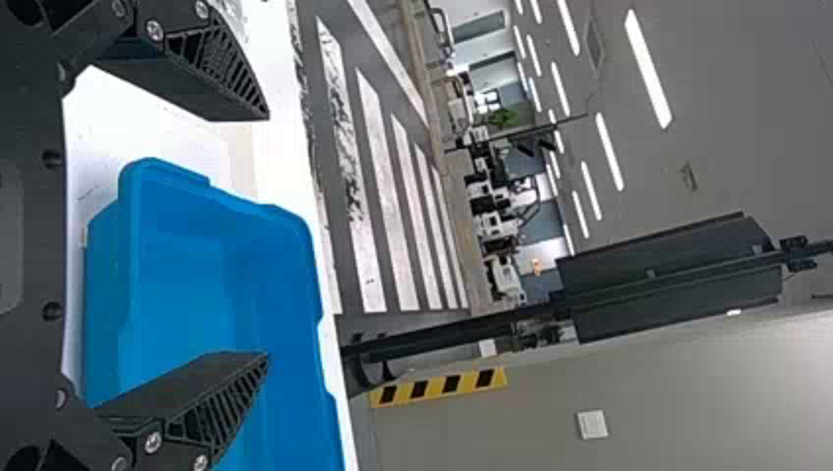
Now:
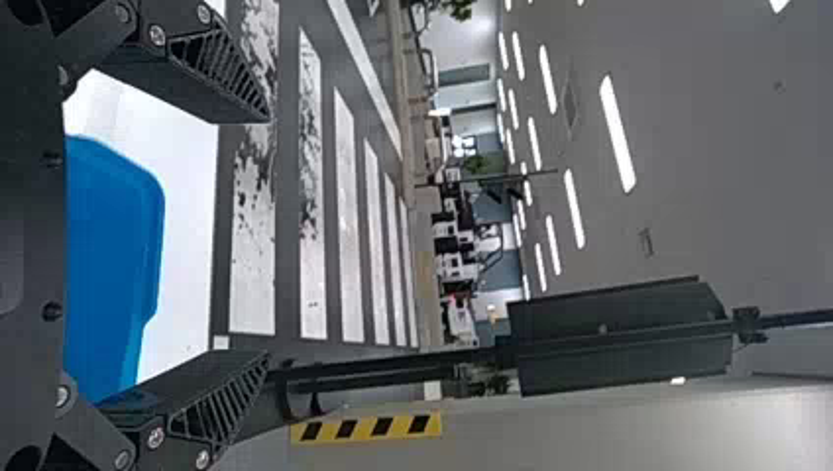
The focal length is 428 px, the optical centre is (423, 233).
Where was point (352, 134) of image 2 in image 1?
[379, 111]
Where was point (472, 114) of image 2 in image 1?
[491, 67]
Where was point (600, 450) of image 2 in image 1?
[659, 385]
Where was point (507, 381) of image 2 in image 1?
[559, 330]
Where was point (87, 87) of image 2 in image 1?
[236, 156]
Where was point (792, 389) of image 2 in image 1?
out of view
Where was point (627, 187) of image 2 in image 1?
[664, 123]
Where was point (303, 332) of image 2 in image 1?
[366, 308]
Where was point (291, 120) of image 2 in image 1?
[324, 111]
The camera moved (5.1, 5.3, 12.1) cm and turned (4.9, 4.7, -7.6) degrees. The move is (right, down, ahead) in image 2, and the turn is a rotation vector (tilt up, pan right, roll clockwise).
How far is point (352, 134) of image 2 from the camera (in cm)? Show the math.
Same point in image 1: (379, 111)
Lens distortion: small
Without the rotation = (379, 111) rotated by (-4.9, -4.7, 7.6) degrees = (359, 142)
Disparity in y = 142 − 134 = 8 px, too small to triangulate
Depth by eye ≈ 426.2 cm
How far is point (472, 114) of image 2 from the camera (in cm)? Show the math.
Same point in image 1: (491, 67)
Lens distortion: small
Without the rotation = (491, 67) rotated by (-4.9, -4.7, 7.6) degrees = (472, 117)
Disparity in y = 117 − 114 = 3 px, too small to triangulate
Depth by eye ≈ 1047.4 cm
